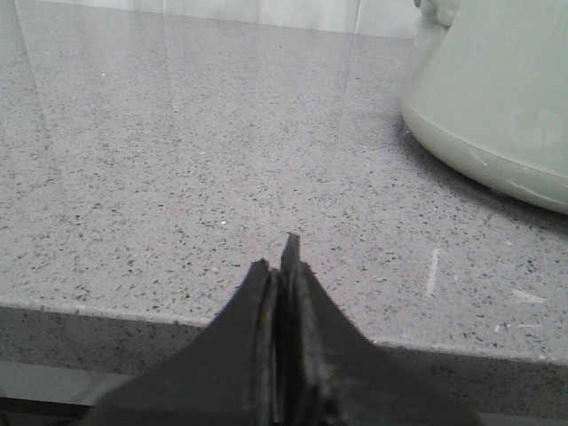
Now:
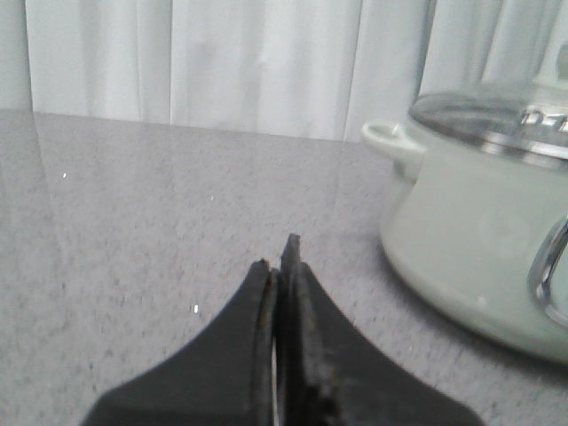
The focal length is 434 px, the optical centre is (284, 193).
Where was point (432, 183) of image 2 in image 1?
[472, 21]
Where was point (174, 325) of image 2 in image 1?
[171, 186]
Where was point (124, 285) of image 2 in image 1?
[115, 150]
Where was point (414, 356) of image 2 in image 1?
[437, 219]
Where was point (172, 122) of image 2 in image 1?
[165, 10]
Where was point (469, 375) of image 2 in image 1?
[499, 238]
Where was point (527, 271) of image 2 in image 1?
out of view
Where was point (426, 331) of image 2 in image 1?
[450, 198]
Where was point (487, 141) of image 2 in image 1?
out of view
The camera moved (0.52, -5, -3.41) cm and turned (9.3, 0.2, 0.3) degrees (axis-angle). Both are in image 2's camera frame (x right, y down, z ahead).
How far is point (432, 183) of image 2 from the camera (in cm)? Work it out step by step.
Same point in image 1: (472, 21)
Lens distortion: small
Corrected for the turn = (472, 21) rotated by (-9.3, -0.2, -0.3) degrees = (460, 97)
Shift in y = 97 - 183 = -86 px
Pixels from centre = 97 - 193 = -96 px
Depth = (focal length · move down - pixels from centre · move ahead) / shift = (434 · (-5) - (-96) · (-3.41)) / (-86) = (-2170 - 327.36) / (-86) = -2497.36 / (-86) = 29.0 cm
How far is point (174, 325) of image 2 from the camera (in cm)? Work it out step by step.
Same point in image 1: (171, 186)
Lens distortion: small
Corrected for the turn = (171, 186) rotated by (-9.3, -0.2, -0.3) degrees = (168, 258)
Shift in y = 258 - 325 = -67 px
Pixels from centre = 258 - 193 = 65 px
Depth = (focal length · move down - pixels from centre · move ahead) / shift = (434 · (-5) - 65 · (-3.41)) / (-67) = (-2170 - (-221.65)) / (-67) = -1948.35 / (-67) = 29.1 cm
